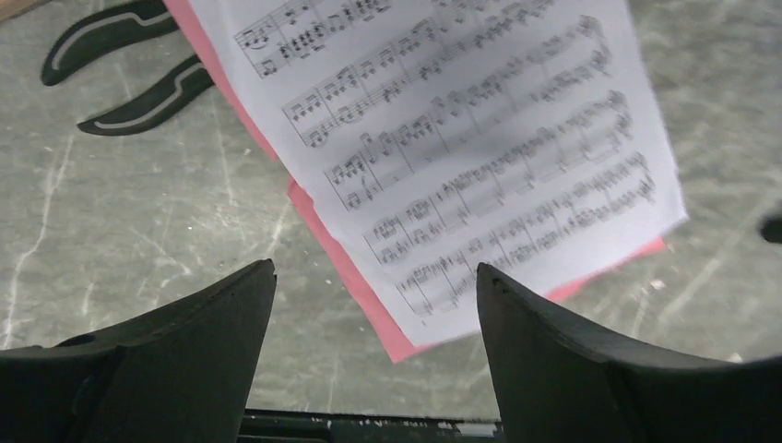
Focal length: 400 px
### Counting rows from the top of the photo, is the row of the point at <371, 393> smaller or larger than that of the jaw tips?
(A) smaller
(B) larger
B

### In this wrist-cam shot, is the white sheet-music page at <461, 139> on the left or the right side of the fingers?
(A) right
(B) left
A

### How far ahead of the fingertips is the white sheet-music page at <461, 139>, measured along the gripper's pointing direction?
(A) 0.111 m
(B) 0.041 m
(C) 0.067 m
A

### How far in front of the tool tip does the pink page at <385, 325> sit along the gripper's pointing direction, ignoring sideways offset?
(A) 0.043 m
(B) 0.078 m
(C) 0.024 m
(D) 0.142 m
A

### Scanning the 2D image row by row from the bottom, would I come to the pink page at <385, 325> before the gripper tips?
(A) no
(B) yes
B

